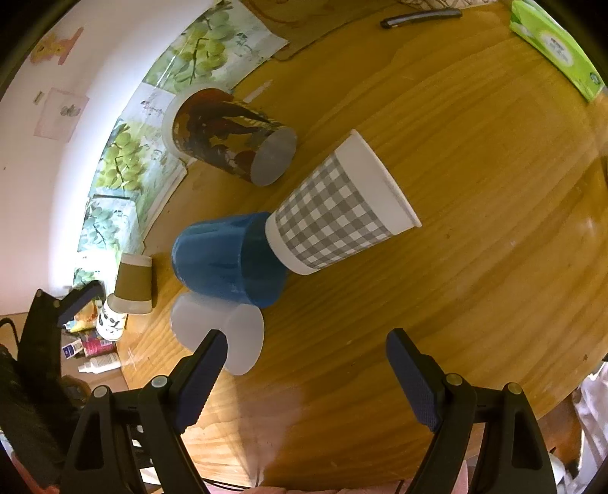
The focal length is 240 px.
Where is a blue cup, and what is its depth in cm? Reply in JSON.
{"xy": [227, 262], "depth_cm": 15.4}
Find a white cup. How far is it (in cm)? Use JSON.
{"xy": [246, 337], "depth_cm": 19.3}
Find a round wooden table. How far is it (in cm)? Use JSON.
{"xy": [476, 190], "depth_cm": 13.5}
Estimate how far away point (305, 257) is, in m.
0.14
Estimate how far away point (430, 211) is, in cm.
15.2
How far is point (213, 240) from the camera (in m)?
0.16
